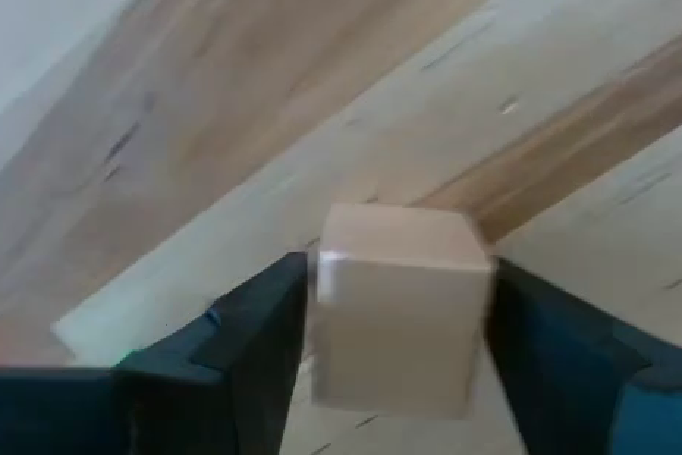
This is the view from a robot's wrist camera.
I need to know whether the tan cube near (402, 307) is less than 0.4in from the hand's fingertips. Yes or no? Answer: No.
